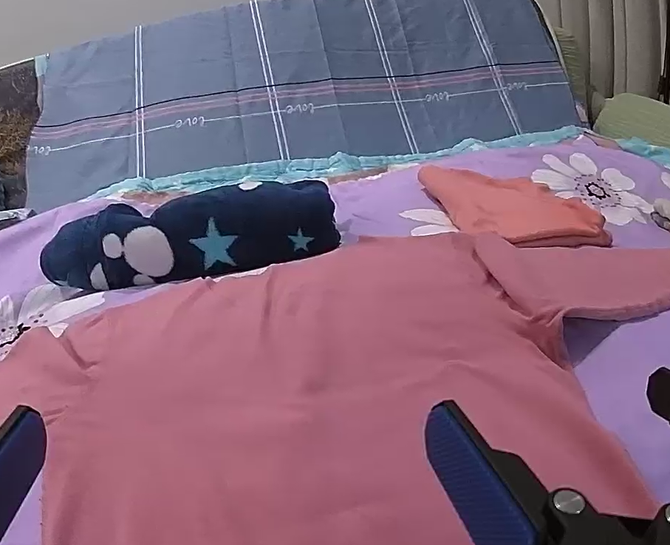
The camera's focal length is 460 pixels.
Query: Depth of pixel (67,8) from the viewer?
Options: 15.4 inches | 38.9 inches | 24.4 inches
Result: 38.9 inches
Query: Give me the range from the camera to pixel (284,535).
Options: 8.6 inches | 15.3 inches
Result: 8.6 inches
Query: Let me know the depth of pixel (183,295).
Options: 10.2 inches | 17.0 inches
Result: 17.0 inches
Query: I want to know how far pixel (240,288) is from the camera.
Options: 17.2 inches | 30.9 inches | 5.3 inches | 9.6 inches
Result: 17.2 inches
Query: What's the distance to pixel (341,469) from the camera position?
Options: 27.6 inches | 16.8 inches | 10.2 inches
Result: 10.2 inches
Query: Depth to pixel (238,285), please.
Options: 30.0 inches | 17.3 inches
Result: 17.3 inches
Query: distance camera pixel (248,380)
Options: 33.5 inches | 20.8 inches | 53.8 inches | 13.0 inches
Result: 13.0 inches
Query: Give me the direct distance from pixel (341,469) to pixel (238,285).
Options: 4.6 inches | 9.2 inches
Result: 9.2 inches
